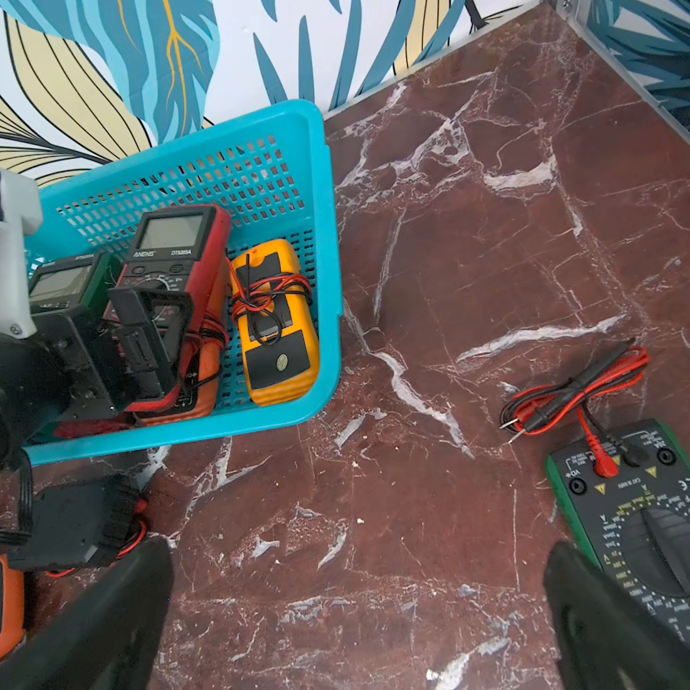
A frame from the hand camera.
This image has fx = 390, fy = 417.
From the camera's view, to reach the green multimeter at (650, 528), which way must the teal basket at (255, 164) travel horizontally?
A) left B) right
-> B)
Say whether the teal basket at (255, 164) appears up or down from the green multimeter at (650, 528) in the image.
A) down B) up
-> B)
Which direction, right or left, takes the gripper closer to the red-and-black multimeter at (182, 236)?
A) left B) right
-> A)
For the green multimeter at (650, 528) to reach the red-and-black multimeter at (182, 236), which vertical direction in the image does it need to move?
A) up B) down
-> A)
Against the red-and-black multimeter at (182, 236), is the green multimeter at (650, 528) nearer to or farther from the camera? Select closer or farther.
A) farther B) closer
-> B)
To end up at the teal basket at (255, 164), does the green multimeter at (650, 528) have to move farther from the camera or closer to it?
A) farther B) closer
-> A)
